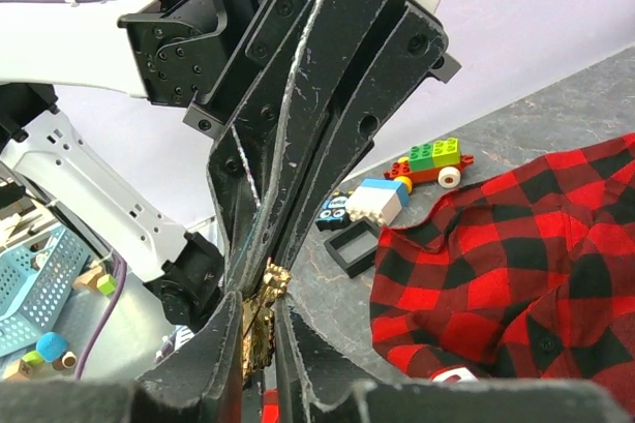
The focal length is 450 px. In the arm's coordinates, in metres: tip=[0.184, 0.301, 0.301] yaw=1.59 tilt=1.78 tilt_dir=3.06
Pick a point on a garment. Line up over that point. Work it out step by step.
Garment: pixel (542, 281)
Going straight down, the gripper lands at: (260, 300)
Gap right in the picture ~ 0.161 m
Gap up in the picture ~ 0.199 m
Picture right, in the arm's axes = (cos(yaw), sin(yaw)) = (cos(1.59), sin(1.59)) = (-0.019, 1.000)
Picture up, in the arm's axes = (-sin(yaw), cos(yaw)) = (-1.000, -0.019)
Move = gap right * picture right + gap up * picture up = 0.161 * (-0.019, 1.000) + 0.199 * (-1.000, -0.019) = (-0.202, 0.157) m
Goal = tip + move = (0.184, 0.301) + (-0.202, 0.157) = (-0.018, 0.458) m
Distance to move = sqrt((-0.202)**2 + 0.157**2) = 0.256 m
Lined up before moving (within 0.02 m)? 0.256 >= 0.02, so no
